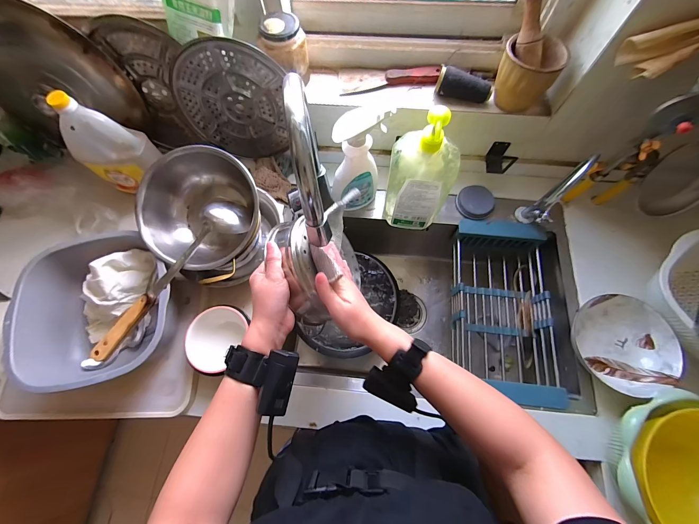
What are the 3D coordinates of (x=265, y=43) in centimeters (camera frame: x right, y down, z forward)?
(-14.9, -38.8, 53.3)

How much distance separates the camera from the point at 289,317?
1.308ft

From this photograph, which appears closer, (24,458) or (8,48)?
(8,48)

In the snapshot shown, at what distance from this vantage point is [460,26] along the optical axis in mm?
586

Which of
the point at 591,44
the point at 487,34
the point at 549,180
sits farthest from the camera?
the point at 549,180

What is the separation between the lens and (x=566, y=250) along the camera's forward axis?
0.664 m

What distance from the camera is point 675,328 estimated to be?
531 millimetres

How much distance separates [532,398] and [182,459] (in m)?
0.592

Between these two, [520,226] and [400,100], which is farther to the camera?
[520,226]

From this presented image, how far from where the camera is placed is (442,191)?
0.537m

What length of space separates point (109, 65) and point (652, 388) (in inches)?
44.83

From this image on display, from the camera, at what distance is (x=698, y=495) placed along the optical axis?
49.4 cm

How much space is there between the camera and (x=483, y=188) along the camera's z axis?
693mm

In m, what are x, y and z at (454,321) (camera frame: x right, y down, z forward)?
(0.233, 0.131, 0.665)

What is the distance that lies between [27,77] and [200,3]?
42.4cm

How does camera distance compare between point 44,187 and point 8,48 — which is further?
point 44,187

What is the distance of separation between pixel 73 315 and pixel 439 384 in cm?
69.1

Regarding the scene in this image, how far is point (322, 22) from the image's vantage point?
2.003 ft

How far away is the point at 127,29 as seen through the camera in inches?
21.01

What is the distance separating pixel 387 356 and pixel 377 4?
0.653 meters

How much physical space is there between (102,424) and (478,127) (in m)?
1.605

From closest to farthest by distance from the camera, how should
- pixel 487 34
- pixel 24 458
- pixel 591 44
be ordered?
1. pixel 591 44
2. pixel 487 34
3. pixel 24 458

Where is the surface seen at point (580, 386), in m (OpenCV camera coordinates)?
(0.447, 0.241, 0.582)
